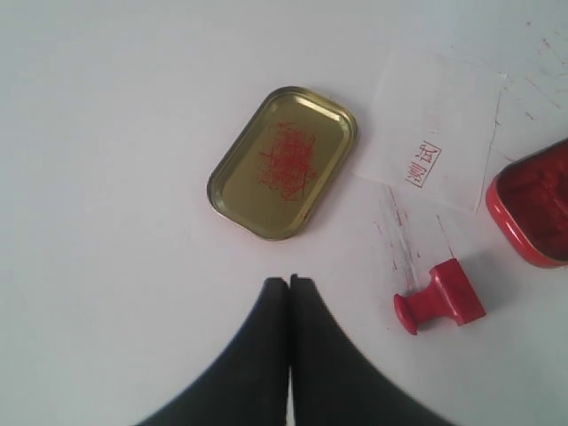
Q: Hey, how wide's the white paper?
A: 10.1 centimeters
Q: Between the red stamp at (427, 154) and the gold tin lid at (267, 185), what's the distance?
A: 13.4 centimeters
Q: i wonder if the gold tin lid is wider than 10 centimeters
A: no
